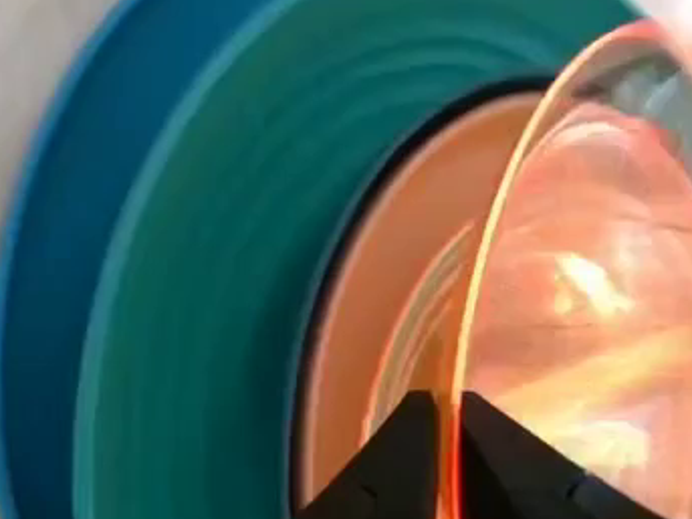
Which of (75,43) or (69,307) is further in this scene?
(75,43)

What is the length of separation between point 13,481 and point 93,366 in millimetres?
24

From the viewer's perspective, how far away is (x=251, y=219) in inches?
6.00

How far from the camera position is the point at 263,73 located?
147 millimetres

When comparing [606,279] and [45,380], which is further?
[606,279]

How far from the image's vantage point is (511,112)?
17.0 cm

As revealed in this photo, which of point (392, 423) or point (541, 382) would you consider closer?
point (392, 423)

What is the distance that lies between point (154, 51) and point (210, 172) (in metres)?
0.027

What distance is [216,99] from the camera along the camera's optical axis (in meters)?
0.138

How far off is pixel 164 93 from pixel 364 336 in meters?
0.065

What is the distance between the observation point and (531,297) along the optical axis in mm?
156

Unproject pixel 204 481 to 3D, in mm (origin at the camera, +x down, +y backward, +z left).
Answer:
(48, -141, 31)

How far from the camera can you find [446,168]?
159mm

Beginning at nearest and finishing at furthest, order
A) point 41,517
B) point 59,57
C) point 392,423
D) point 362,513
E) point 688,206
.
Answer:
point 362,513 → point 392,423 → point 41,517 → point 59,57 → point 688,206

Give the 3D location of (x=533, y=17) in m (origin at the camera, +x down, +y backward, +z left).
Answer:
(-0.071, -0.195, -0.056)

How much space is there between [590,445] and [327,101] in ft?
0.358

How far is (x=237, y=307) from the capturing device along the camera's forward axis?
0.151m

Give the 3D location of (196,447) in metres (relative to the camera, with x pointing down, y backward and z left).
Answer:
(0.041, -0.141, 0.032)

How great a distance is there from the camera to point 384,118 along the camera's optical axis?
17.6 cm

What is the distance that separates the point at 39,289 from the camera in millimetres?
123

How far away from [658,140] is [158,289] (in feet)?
0.429

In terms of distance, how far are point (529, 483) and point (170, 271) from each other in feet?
0.290

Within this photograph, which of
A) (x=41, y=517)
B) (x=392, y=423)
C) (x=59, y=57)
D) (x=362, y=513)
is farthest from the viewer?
(x=59, y=57)
